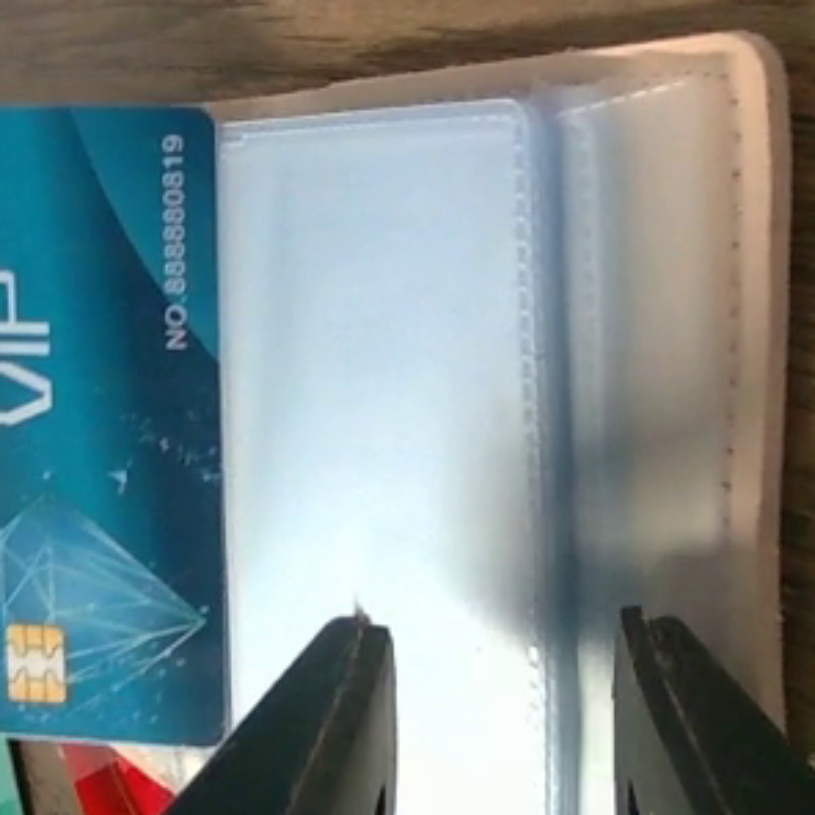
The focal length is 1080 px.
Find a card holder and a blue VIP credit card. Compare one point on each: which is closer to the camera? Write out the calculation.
Card holder: at (389, 238), depth ~ 11.2 cm
Blue VIP credit card: at (23, 251), depth ~ 13.8 cm
Comparison: 11.2 < 13.8
Answer: card holder
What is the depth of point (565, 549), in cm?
10.1
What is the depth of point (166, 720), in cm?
14.2
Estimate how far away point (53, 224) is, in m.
0.137
